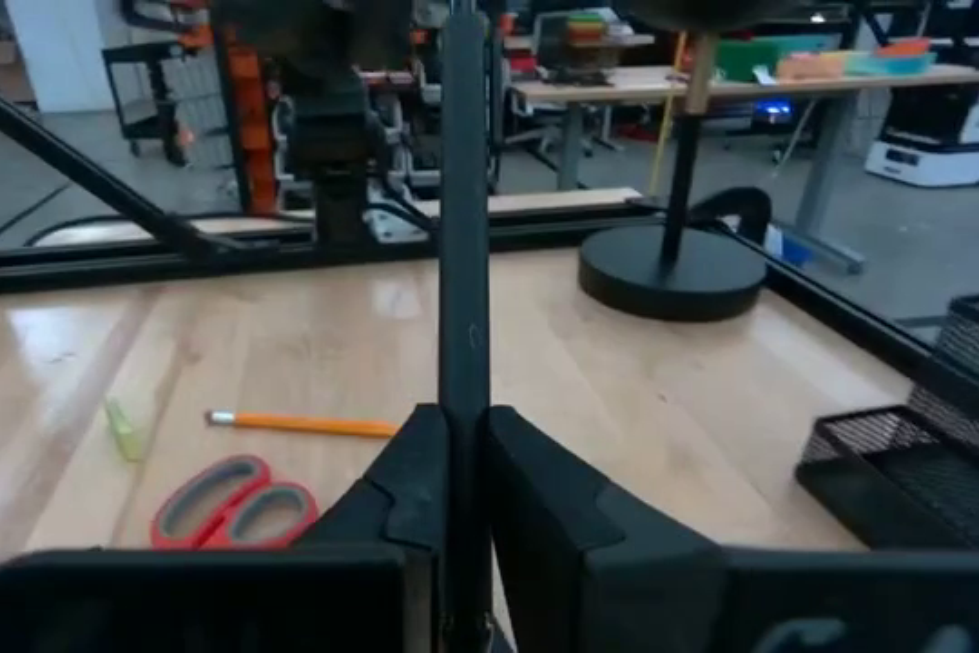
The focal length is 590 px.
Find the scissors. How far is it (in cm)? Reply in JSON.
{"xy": [207, 517], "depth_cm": 29.7}
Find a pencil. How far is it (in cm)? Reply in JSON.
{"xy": [287, 423], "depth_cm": 36.1}
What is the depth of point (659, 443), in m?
0.339
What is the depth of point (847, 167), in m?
3.634
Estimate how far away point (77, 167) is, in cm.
50.7
